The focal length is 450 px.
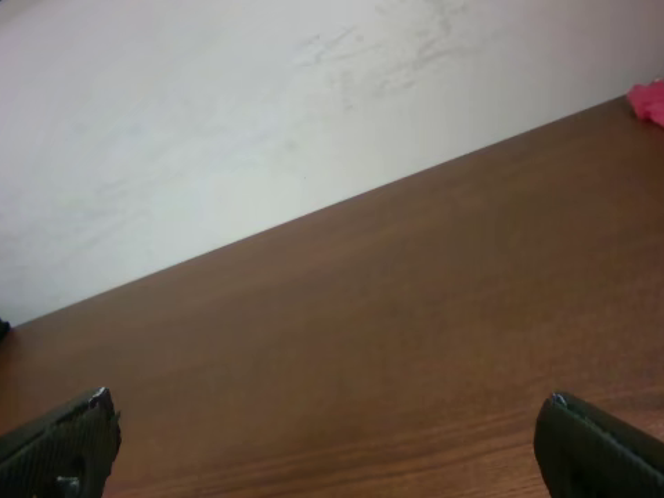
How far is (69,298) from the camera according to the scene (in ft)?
2.347

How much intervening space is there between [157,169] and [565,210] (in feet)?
1.633

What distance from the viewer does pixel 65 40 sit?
526 mm

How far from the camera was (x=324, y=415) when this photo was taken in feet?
1.063

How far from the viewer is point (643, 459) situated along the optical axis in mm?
66

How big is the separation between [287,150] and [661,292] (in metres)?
0.437

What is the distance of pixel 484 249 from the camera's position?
0.413 meters

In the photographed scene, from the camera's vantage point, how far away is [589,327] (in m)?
0.299

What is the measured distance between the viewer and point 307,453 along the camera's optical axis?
30.2 centimetres

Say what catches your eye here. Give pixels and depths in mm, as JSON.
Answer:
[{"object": "white wall", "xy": [235, 139], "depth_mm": 586}]

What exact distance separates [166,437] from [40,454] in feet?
1.101

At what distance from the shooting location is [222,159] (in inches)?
23.64

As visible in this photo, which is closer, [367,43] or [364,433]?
[364,433]

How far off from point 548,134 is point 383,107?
20.5 centimetres

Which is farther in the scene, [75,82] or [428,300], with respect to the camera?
[75,82]

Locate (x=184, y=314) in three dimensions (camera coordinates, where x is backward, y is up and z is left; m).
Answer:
(-0.538, -0.079, 0.177)

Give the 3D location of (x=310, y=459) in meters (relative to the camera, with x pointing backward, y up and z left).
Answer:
(-0.297, -0.140, 0.014)
